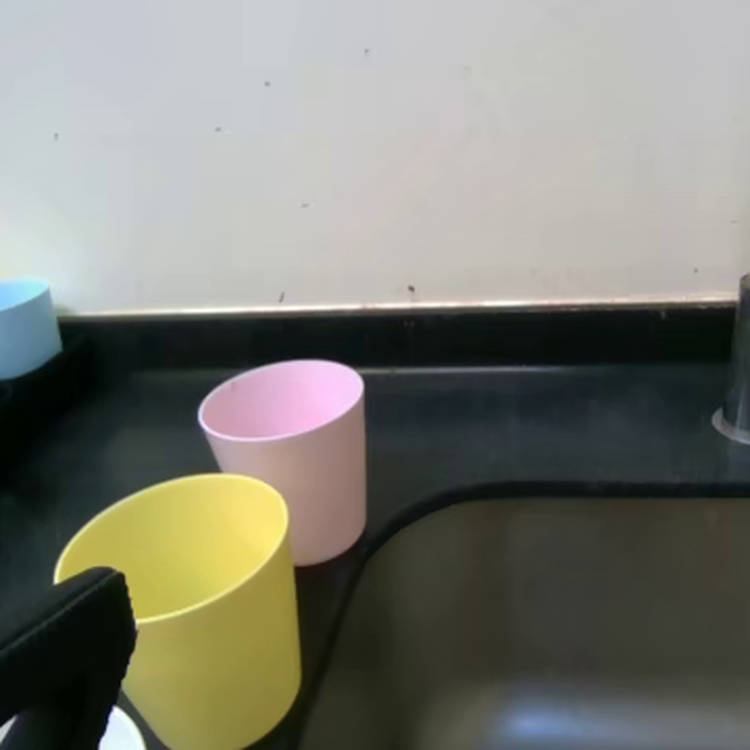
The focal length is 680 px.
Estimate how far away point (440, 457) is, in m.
0.414
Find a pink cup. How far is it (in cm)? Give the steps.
Location: (282, 413)
Opposite edges: (219, 465), (364, 460)
Apparent size = √((364 - 219)² + (465 - 460)²) = 145 px
Real size ≈ 6.6 cm
Depth = focal length · real size / apparent size = 680 · 6.6 / 145 = 31.0 cm
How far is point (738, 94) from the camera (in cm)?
42.6
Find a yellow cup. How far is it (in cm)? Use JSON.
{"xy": [194, 534], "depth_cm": 27.2}
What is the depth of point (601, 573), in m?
0.405
